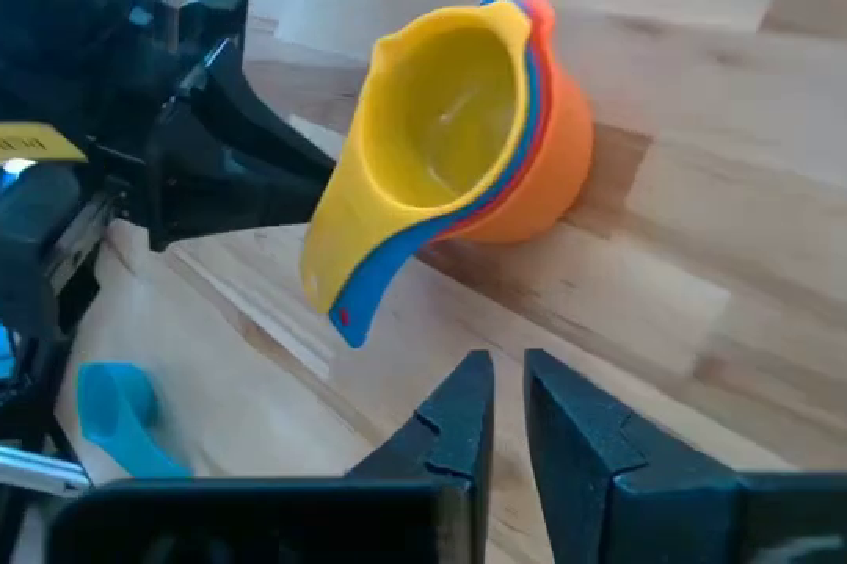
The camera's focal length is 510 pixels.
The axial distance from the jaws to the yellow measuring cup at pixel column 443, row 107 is 11.3 cm.
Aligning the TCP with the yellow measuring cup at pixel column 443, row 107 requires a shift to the left.
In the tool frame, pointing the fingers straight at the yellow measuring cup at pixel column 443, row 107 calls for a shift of 1.9 cm to the left and 5.1 cm up.
